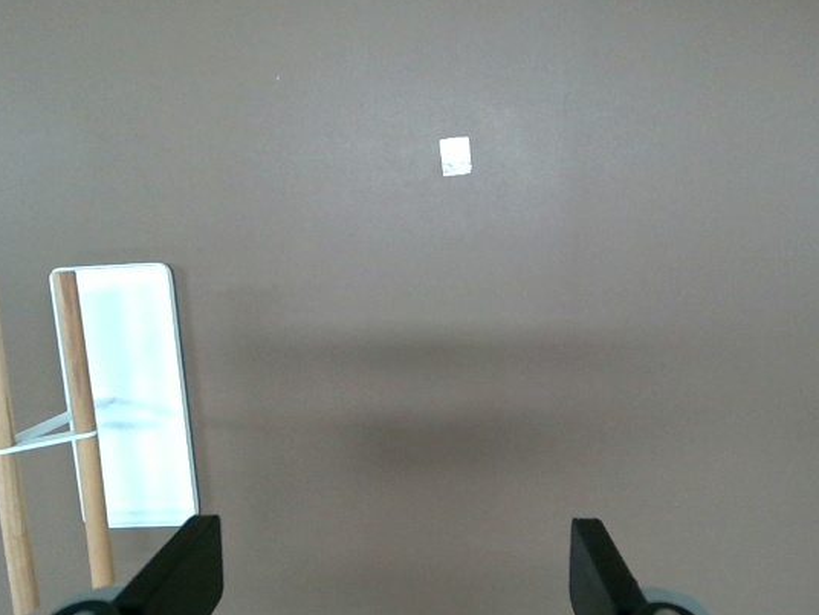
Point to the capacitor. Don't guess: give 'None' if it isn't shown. None
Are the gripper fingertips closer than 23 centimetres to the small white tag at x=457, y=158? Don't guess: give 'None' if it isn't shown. Nope.
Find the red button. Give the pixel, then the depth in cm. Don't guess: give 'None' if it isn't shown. None
